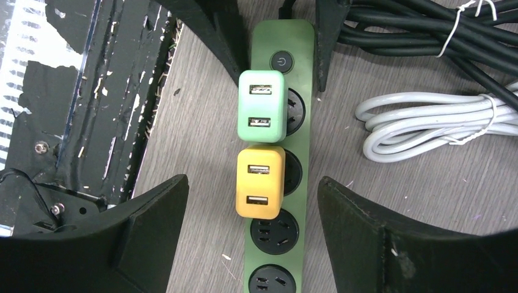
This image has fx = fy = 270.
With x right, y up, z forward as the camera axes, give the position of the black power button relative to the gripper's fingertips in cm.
2.1, 8.2, 3.8
